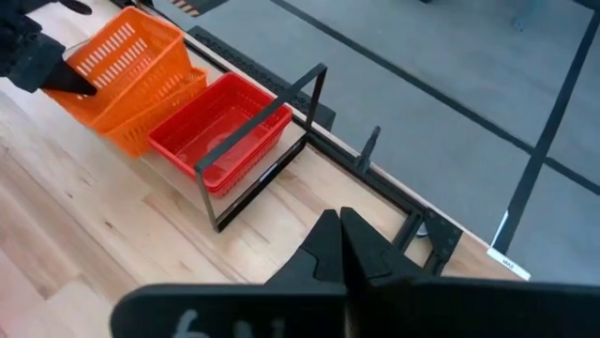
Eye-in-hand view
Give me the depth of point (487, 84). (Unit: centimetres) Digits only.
201.6
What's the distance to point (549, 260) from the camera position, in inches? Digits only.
55.8
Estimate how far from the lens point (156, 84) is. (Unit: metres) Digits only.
0.369
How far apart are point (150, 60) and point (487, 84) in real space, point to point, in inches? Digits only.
85.5
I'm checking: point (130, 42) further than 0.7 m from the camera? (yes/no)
No.
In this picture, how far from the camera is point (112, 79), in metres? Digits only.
0.411
